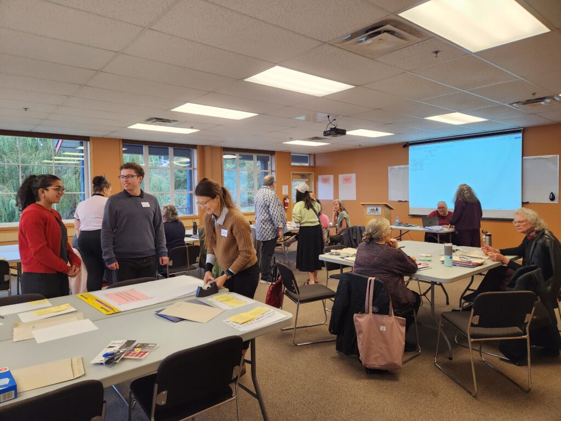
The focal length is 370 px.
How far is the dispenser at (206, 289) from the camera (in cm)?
276.8
